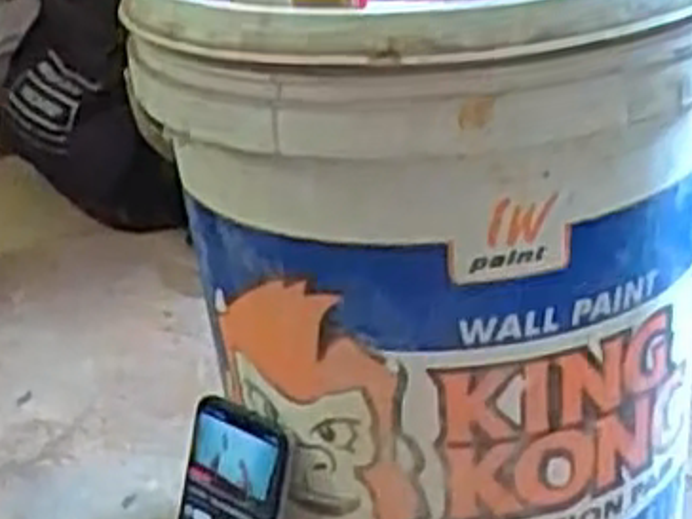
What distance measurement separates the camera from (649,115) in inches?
21.93

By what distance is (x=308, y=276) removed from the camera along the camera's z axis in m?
0.596

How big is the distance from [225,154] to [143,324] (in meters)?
0.510

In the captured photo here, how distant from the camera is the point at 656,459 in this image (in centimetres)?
67.0

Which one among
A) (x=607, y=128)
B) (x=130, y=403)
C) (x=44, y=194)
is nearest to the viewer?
(x=607, y=128)

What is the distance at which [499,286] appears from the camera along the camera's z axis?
580mm

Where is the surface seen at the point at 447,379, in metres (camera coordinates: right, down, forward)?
(0.049, 0.057, 0.599)

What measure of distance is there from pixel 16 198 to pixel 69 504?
568 millimetres

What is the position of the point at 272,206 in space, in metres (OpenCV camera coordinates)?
(-0.035, -0.025, 0.598)

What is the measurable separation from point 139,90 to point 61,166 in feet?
2.139

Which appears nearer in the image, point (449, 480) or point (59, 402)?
point (449, 480)

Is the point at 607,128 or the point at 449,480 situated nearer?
the point at 607,128

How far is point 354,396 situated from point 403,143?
5.66 inches

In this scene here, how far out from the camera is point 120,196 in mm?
1251

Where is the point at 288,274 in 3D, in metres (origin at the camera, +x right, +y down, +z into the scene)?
(-0.028, 0.007, 0.607)

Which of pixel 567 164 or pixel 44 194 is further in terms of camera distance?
pixel 44 194

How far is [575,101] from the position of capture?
0.539 meters

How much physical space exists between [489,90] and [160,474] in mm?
452

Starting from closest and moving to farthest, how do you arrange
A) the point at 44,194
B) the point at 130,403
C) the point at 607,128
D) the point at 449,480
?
the point at 607,128 → the point at 449,480 → the point at 130,403 → the point at 44,194

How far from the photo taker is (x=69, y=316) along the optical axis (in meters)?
1.122

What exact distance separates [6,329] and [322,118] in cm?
62.1

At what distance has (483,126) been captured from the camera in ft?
1.737

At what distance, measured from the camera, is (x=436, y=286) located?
0.578 metres
